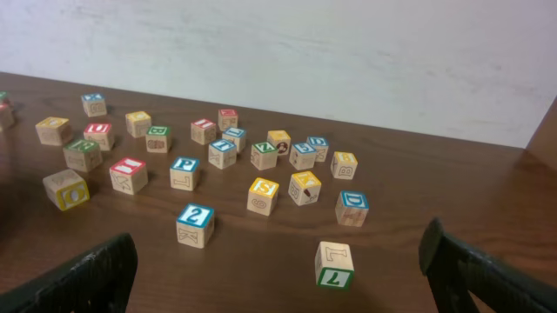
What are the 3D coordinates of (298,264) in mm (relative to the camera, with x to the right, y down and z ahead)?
(24, 113, 291)

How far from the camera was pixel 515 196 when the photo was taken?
0.47 meters

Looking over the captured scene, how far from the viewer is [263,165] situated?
42.2 cm

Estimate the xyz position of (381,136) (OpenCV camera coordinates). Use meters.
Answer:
(0.222, -0.040, 0.592)

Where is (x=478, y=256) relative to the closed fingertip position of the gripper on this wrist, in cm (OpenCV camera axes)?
(5.3, -0.9, -2.2)

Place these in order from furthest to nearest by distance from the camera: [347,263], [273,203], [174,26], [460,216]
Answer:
[174,26], [460,216], [273,203], [347,263]

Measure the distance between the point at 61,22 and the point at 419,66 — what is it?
711 mm

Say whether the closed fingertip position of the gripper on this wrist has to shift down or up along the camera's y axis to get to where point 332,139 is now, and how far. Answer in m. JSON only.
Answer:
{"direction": "up", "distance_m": 0.065}

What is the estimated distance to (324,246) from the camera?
0.28 meters

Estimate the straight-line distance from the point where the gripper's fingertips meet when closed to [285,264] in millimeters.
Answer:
209

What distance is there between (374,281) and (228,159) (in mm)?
245

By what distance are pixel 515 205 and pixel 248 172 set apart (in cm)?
42.4

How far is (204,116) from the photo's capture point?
1.808 ft

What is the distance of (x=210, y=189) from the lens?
1.222 feet

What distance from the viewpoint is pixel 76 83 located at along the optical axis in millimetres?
608

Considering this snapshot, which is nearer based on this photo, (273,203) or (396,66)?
(273,203)

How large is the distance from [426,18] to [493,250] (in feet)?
1.34

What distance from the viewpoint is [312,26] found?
0.53 m

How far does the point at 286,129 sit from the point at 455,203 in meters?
0.31

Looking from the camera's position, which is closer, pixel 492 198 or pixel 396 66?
pixel 492 198

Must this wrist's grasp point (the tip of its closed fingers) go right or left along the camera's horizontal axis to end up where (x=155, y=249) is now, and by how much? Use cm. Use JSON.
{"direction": "left", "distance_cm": 12.1}

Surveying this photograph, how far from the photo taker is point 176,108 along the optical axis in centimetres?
56.8

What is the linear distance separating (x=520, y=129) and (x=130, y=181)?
77.7cm

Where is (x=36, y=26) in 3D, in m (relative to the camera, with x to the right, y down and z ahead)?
(-0.472, -0.255, 0.554)

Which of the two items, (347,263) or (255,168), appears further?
(255,168)

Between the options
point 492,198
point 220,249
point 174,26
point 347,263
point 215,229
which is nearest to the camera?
point 347,263

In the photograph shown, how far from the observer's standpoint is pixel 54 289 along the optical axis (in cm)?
6.3
